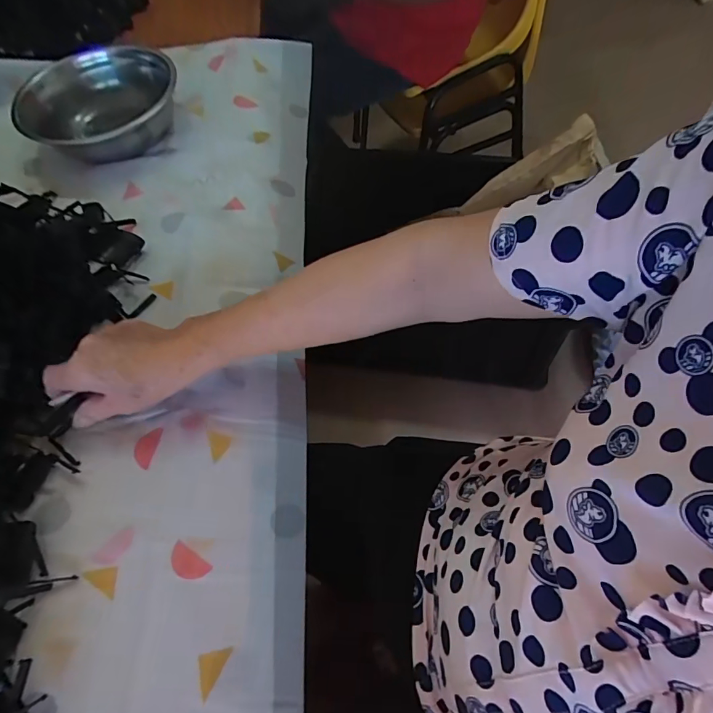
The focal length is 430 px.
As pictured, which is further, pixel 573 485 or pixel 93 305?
pixel 93 305

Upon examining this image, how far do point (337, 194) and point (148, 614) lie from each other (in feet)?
2.874

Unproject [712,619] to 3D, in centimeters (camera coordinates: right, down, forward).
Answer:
(15.4, 11.3, 17.1)

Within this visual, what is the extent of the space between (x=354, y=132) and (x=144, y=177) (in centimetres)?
93.1

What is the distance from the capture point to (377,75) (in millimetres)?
916

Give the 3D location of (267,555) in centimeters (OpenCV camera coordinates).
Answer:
(-7.1, 16.3, 35.0)

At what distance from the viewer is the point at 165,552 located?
0.357 m

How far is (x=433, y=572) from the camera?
376 millimetres

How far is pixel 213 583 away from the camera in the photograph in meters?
0.342

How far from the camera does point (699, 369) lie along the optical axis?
0.649 ft

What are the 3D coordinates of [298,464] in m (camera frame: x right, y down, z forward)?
(-0.051, 0.099, 0.394)

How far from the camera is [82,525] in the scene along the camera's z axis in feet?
1.234

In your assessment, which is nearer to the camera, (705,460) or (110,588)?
(705,460)

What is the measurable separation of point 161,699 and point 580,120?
1.023 metres

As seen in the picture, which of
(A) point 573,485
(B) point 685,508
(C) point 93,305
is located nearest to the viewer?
(B) point 685,508

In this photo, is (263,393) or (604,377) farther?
(263,393)

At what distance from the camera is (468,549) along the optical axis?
327mm

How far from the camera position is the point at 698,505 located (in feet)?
0.593

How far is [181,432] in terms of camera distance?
40.9 centimetres

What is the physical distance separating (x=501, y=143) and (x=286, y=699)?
1.199 metres

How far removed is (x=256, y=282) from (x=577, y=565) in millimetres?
398

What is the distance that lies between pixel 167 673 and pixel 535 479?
11.96 inches

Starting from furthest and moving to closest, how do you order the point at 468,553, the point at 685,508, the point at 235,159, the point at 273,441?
the point at 235,159
the point at 273,441
the point at 468,553
the point at 685,508
